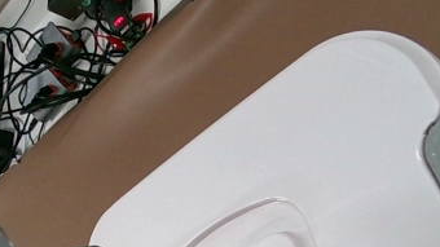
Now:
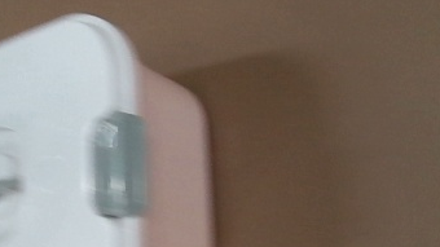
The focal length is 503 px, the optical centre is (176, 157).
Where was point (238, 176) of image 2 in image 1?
out of view
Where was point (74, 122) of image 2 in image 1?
[385, 148]
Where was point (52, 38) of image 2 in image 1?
[304, 75]
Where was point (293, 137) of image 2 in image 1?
out of view
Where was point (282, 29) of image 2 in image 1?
out of view
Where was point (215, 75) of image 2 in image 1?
out of view
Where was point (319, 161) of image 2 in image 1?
out of view
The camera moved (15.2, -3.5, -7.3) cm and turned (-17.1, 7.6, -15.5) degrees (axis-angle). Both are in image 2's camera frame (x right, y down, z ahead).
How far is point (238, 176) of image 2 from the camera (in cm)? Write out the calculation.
In image 1: out of view, so can't triangulate
Depth by eye ≈ 44.0 cm
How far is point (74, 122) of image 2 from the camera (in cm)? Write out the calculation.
In image 1: (385, 148)
Lens distortion: small
With the camera's turn undone = (385, 148) rotated by (17.1, -7.6, 15.5) degrees = (331, 46)
Parallax in x = 331 - 74 = 257 px
Pixels from centre = 331 - 176 = 155 px
Depth = (focal length · move right - pixels from centre · move ahead) / parallax = (503 · 15.2 - 155 · (-7.3)) / 257 = (7645.6 - (-1131.5)) / 257 = 8777.1 / 257 = 34.2 cm
